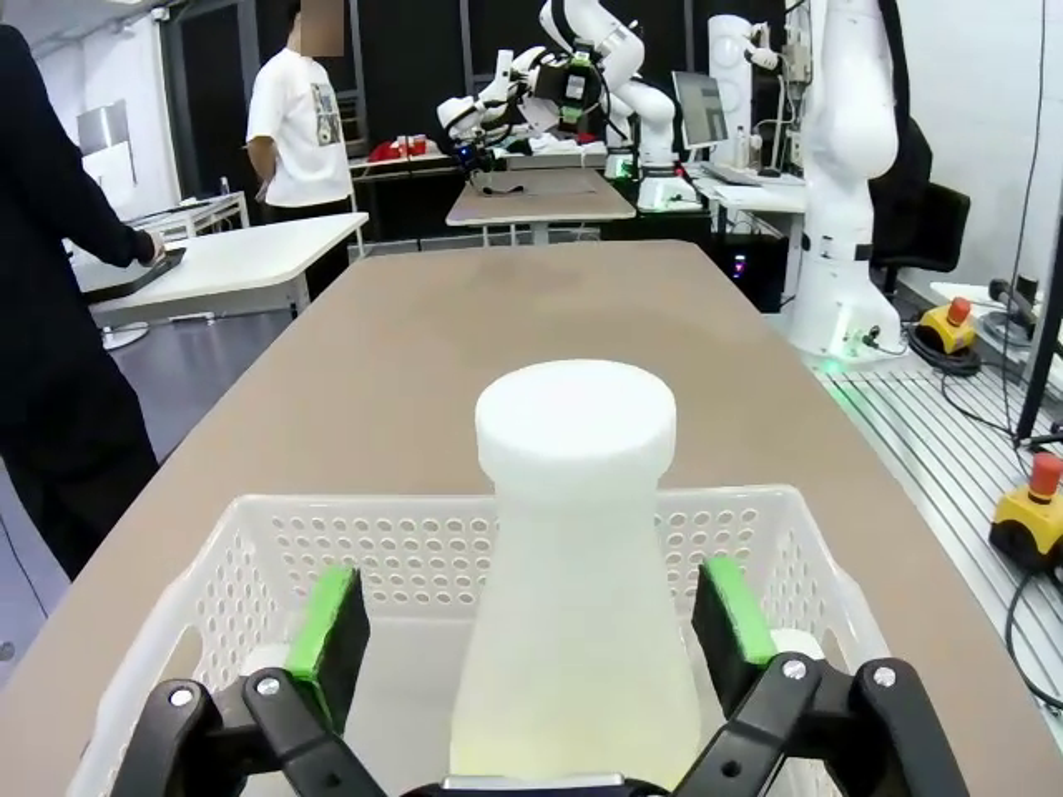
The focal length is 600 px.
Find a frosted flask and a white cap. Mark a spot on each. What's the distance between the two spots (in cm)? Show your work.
Frosted flask: at (577, 676), depth ≈ 15.4 cm
White cap: at (573, 427), depth ≈ 14.5 cm
Offset in the image plane ≈ 6.9 cm
Depth offset = 15.4 − 14.5 = 0.9 cm
Straight-line distance = √(offset in the image plane² + depth offset²) = √(6.9² + 0.9²) = 7.0 cm
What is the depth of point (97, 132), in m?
3.821
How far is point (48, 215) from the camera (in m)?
0.731
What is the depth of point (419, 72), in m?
3.914
